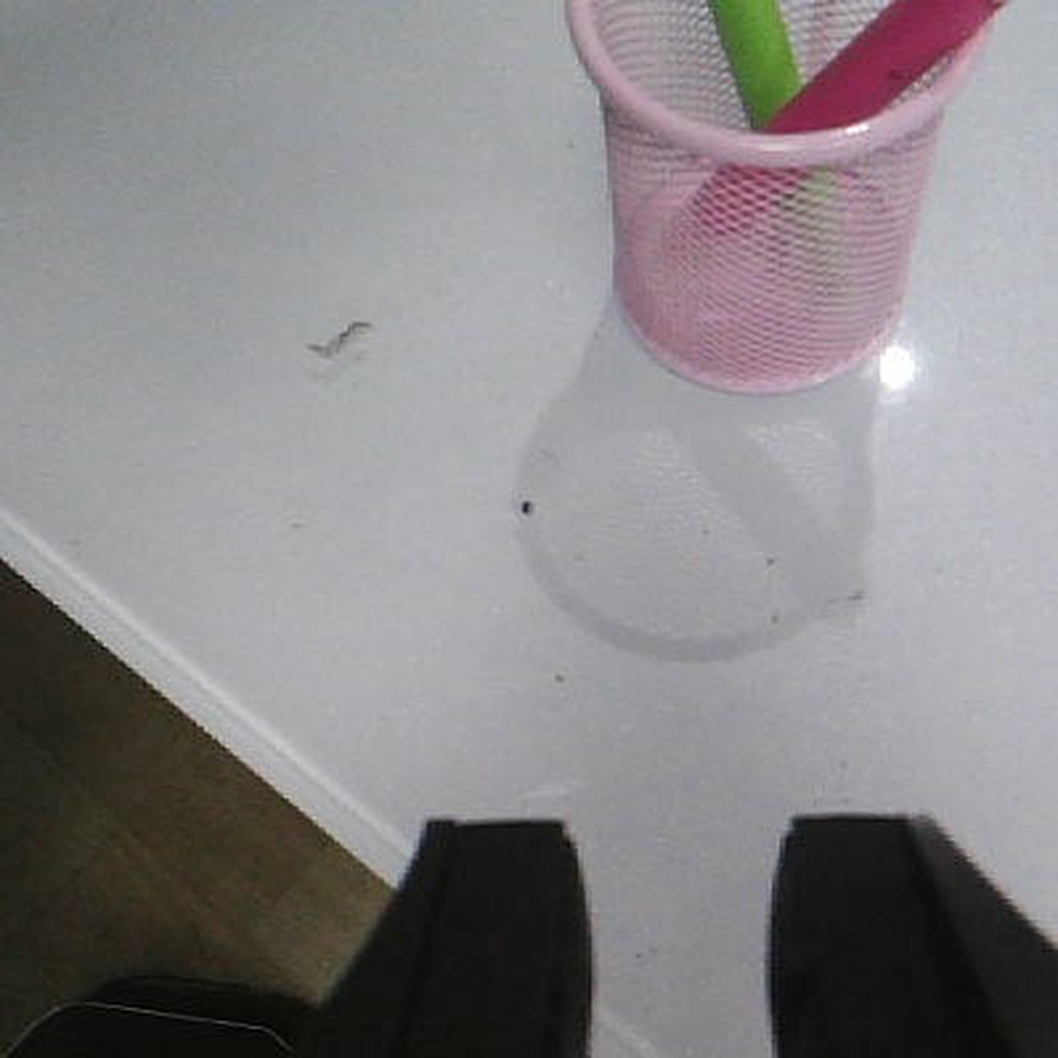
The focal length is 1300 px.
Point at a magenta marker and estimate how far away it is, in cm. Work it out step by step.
Location: (873, 70)
Edge pixels: (873, 22), (921, 72)
Apparent span = √((921 − 873)² + (72 − 22)²) = 69 px
True span ≈ 1.4 cm
Depth = focal length × true span / apparent span = 1300 × 1.4 / 69 = 26.4 cm
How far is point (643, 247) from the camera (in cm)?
32.0
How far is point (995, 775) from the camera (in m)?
0.312
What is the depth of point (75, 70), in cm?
41.3
